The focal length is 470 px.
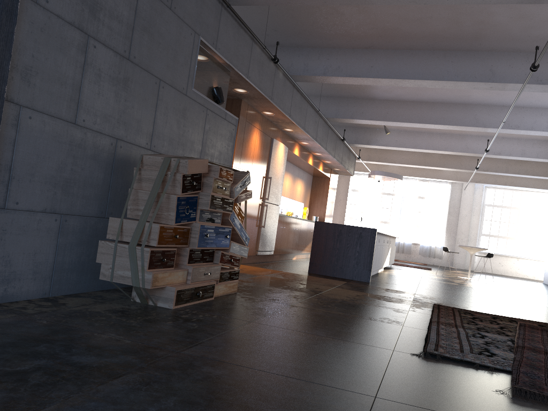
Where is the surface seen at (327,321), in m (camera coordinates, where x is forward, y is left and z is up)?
(4.13, -0.29, -0.92)

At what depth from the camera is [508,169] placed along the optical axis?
15385 millimetres

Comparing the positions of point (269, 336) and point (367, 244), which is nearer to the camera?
point (269, 336)

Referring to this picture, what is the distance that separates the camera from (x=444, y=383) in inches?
107

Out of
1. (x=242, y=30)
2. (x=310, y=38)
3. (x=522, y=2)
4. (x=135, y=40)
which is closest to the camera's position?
(x=135, y=40)

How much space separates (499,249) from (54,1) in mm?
20650

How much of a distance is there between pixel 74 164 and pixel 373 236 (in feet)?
18.8

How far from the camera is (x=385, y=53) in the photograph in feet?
26.2

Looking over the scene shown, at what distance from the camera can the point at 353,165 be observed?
15055 mm

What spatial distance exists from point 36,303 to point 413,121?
898 centimetres

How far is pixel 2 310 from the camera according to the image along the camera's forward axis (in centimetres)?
302

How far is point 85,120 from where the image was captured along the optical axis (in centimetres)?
373

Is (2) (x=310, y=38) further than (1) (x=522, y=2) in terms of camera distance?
Yes

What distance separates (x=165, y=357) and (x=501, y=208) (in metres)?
20.8

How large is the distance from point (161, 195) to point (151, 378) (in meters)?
2.02

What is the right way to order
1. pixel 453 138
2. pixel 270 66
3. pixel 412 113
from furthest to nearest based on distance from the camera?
pixel 453 138
pixel 412 113
pixel 270 66

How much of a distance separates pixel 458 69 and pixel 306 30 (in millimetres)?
2531

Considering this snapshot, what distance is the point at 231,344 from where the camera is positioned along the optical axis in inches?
115

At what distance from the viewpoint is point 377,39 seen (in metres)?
7.65

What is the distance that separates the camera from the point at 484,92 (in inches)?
371

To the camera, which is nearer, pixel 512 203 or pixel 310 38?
pixel 310 38

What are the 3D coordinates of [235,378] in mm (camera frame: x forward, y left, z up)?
(2316, 285, -795)

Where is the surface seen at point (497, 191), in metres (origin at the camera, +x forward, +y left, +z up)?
(20.91, -8.97, 1.08)
